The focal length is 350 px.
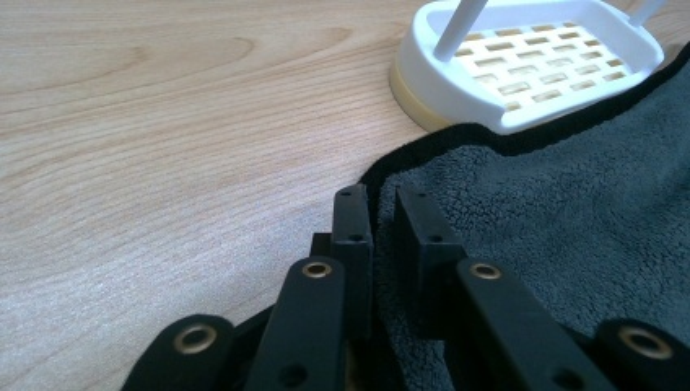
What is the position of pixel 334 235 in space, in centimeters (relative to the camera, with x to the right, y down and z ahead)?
(-0.2, 0.9, 7.9)

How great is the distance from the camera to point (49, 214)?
95 mm

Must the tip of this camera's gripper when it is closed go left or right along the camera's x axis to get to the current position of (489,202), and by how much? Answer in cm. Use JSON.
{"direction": "right", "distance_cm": 3.6}

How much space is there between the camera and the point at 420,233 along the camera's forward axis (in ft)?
0.255

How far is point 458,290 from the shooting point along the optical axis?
0.226 ft

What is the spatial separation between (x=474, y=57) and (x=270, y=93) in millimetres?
99

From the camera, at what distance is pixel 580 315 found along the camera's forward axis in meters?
0.098

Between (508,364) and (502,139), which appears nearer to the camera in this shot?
(508,364)

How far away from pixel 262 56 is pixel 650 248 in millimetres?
167

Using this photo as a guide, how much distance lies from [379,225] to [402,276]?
0.69 inches

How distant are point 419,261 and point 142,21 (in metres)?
0.146

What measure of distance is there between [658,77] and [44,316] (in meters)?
0.300

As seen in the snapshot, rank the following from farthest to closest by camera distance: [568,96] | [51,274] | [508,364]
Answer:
[568,96] → [51,274] → [508,364]

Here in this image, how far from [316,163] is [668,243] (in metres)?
0.136

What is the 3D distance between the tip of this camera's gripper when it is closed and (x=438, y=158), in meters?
0.030

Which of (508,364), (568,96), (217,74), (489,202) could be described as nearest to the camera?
(508,364)

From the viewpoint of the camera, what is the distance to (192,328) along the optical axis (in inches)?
2.32

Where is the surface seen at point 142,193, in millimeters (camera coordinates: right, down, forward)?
(-61, -1, 105)

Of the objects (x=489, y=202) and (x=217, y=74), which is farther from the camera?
(x=217, y=74)

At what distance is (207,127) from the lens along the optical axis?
0.124 m

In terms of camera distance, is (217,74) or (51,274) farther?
(217,74)

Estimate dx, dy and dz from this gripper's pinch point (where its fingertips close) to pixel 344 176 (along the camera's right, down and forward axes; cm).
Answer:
(-1.0, -0.9, 1.4)

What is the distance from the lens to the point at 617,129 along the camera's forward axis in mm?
178

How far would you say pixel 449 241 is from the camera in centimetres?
7.5

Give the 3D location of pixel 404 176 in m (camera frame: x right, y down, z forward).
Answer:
(0.019, -0.006, 0.116)

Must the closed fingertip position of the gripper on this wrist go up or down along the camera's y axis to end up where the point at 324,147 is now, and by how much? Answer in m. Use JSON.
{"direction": "up", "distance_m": 0.020}

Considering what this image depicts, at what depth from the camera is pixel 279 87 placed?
0.468 ft
